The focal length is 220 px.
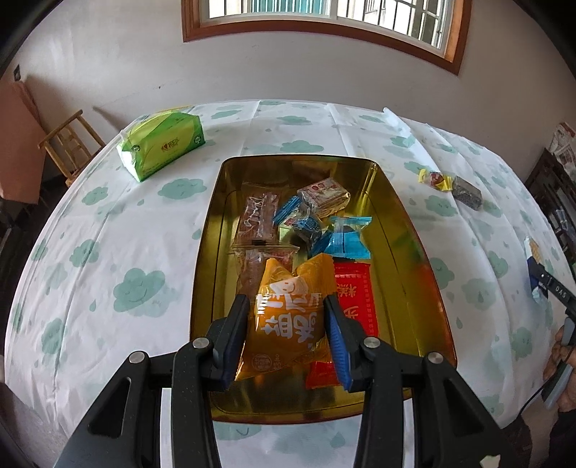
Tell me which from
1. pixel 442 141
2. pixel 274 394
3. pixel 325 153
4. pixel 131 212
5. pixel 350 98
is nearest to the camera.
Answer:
pixel 274 394

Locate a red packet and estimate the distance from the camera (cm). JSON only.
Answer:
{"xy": [356, 302], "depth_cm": 17.0}

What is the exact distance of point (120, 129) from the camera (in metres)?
1.04

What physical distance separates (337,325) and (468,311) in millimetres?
203

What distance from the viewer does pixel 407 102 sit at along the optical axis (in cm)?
95.2

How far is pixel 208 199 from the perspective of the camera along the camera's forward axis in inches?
10.03

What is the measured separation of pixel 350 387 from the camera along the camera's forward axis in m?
0.07

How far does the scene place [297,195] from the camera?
9.06 inches

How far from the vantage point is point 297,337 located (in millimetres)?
101

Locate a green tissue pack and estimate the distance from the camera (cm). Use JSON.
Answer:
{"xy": [162, 145], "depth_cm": 27.3}

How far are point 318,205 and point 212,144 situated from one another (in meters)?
0.23

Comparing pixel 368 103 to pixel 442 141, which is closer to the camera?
pixel 442 141

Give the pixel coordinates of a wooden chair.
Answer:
(68, 143)

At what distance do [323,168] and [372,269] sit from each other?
124 millimetres

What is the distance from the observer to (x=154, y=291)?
0.18 metres

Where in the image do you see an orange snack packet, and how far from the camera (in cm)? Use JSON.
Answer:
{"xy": [288, 317], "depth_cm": 10.1}

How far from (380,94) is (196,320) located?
133.8 centimetres

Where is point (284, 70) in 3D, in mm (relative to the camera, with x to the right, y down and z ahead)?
(-13, -894, 879)

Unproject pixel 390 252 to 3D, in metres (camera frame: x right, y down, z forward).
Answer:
(0.107, 0.008, 0.213)

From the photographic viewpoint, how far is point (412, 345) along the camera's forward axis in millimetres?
157

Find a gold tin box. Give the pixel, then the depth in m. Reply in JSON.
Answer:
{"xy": [413, 252], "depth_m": 0.172}

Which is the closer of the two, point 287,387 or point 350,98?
point 287,387
